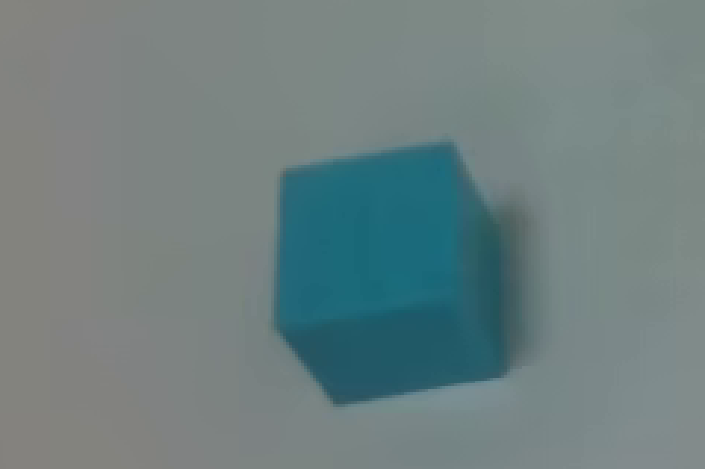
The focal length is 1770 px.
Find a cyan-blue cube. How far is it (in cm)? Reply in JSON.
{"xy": [390, 266], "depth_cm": 39.1}
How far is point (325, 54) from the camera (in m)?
0.49
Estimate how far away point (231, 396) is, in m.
0.43
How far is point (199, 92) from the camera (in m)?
0.49
